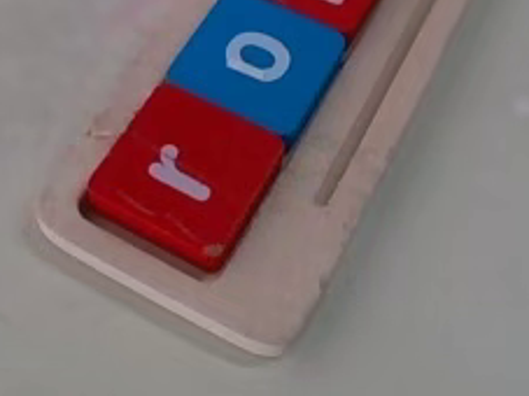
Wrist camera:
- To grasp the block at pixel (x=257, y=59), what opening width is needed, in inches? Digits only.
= 1.2
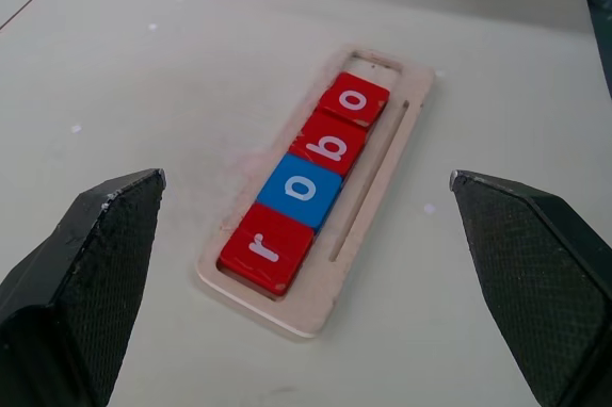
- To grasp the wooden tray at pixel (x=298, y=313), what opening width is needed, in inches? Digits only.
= 2.3
